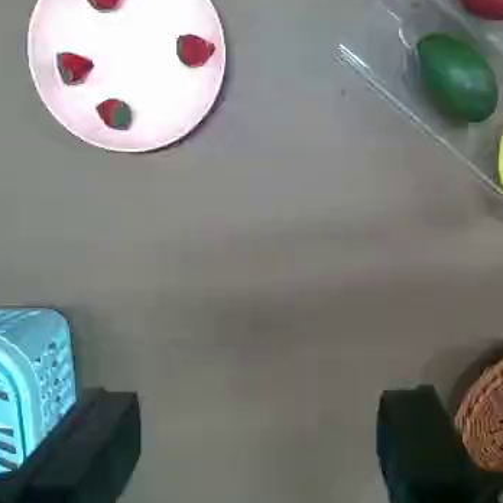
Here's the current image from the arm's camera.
Along its longest axis, the green avocado @ (460, 80) measures 0.091 metres.
The distance between the lens and the green avocado @ (460, 80) is 0.515 metres.
The width of the green avocado @ (460, 80) is 0.057 metres.
